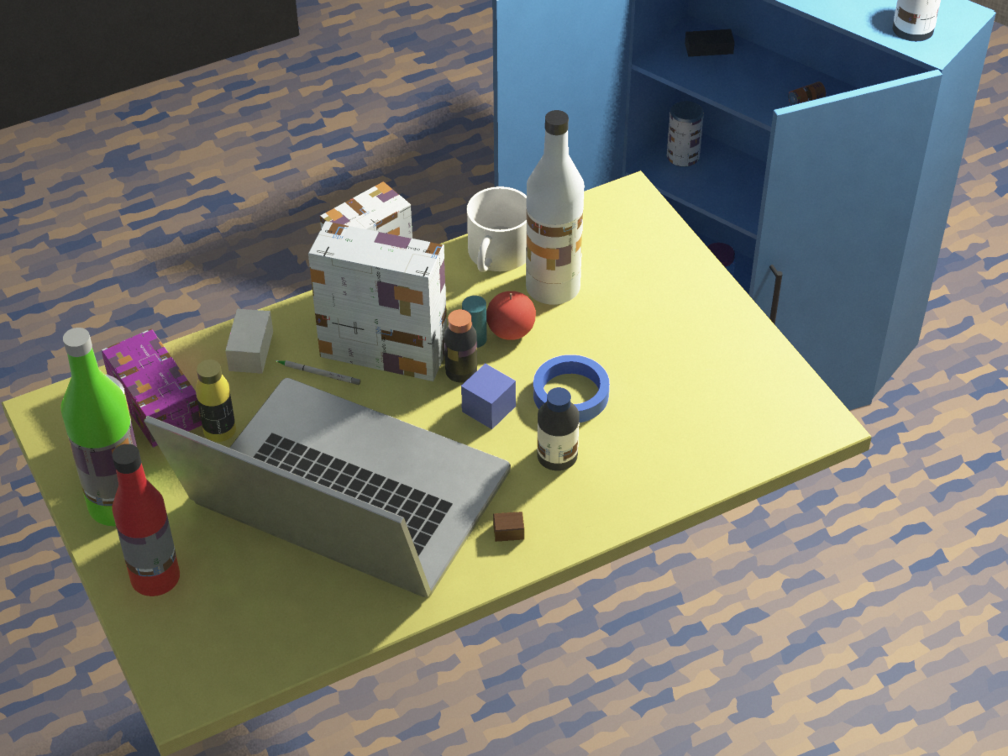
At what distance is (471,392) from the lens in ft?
7.814

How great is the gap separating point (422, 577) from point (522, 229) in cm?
59.8

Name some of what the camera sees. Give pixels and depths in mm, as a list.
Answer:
- mug [497,228]: 2654 mm
- cube [488,396]: 2376 mm

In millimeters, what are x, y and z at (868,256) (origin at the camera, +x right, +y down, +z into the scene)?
(654, -218, 3325)

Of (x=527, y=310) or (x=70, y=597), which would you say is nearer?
(x=527, y=310)

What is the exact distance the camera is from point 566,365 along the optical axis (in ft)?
8.065

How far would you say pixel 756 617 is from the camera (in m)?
3.321

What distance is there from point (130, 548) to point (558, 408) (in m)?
0.543

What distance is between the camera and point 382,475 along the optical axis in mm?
2338

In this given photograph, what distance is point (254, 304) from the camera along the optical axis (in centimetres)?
385.7

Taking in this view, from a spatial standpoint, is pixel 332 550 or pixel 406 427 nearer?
pixel 332 550

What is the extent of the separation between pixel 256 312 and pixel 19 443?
35.5cm

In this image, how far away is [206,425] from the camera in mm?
2374

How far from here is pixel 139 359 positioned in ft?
7.894

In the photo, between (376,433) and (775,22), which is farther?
(775,22)

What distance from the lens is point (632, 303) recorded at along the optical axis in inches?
100.70

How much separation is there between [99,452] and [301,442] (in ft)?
0.934

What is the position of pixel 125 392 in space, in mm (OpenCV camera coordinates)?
(-489, 19, 2394)
